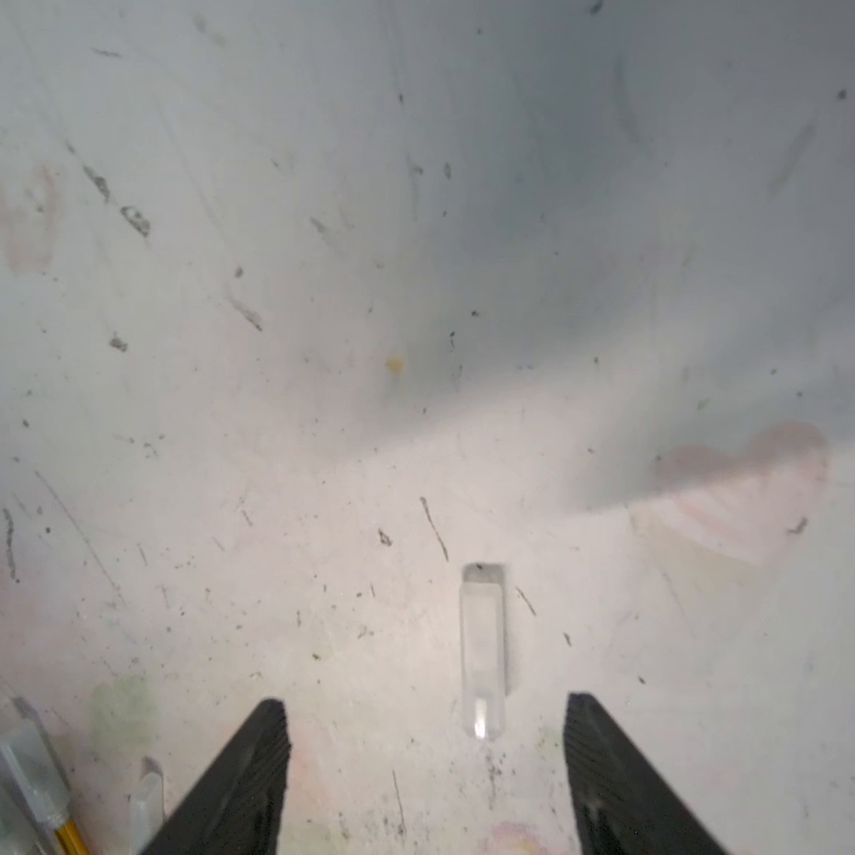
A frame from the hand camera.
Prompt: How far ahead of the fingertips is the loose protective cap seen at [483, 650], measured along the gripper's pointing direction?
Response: 0.040 meters.

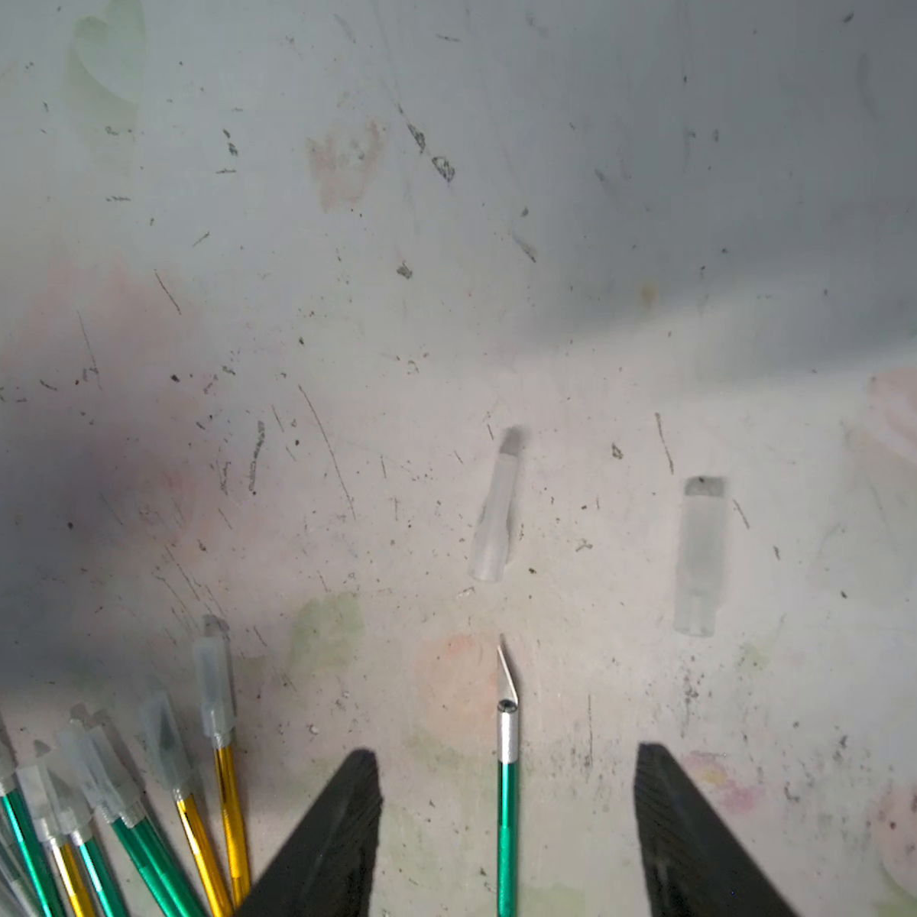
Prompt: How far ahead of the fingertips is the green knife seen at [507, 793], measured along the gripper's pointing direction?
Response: 0.068 meters.

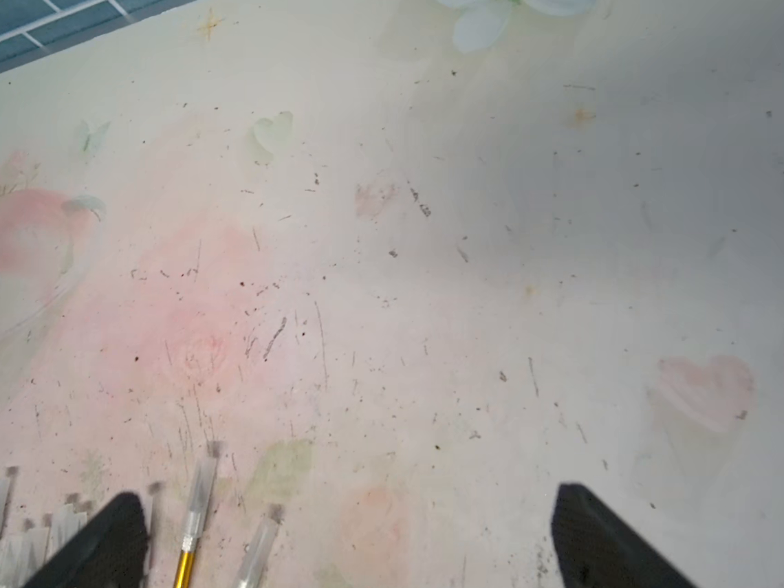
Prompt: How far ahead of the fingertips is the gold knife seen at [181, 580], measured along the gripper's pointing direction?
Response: 0.100 meters.

